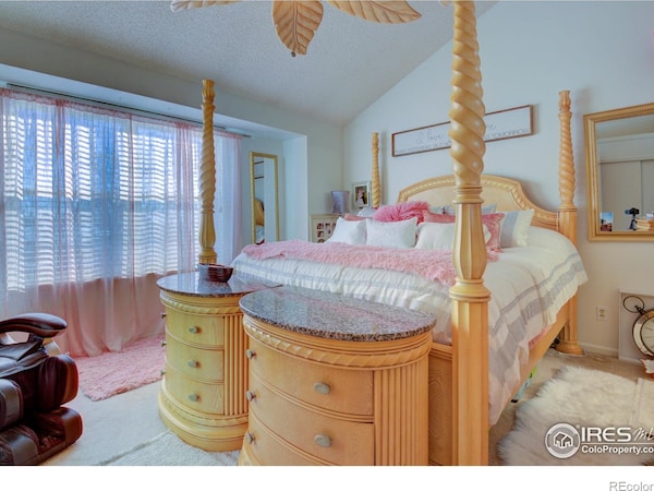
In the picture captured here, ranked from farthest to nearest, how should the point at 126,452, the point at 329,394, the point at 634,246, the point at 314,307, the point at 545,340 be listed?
the point at 634,246, the point at 545,340, the point at 126,452, the point at 314,307, the point at 329,394

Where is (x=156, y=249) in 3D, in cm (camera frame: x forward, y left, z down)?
(322, 157, 3)

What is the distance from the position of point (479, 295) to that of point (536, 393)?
4.62 ft

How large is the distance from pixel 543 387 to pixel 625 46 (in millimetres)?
2520

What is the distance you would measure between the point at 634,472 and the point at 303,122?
12.4 ft

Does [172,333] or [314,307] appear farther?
[172,333]

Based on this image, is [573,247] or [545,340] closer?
[545,340]

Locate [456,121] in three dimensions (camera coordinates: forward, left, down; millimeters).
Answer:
(1099, -410, -393)

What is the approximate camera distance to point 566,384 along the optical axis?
2142mm

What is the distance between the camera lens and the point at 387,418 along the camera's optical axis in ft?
3.35

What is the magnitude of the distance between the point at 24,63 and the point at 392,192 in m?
3.21

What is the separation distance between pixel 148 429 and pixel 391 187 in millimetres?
3138

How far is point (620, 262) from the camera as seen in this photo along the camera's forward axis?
2623 millimetres

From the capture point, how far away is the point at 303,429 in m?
1.12

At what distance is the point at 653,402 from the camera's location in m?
1.90

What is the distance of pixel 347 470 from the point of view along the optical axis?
3.40 feet

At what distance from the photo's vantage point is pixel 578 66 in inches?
108

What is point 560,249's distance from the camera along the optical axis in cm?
246

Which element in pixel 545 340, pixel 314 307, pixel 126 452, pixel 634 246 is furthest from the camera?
pixel 634 246

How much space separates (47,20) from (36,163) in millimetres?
992

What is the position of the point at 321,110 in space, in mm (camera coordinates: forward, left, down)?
(3940, 66, -1526)

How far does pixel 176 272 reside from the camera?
11.0ft

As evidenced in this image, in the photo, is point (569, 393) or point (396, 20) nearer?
point (396, 20)
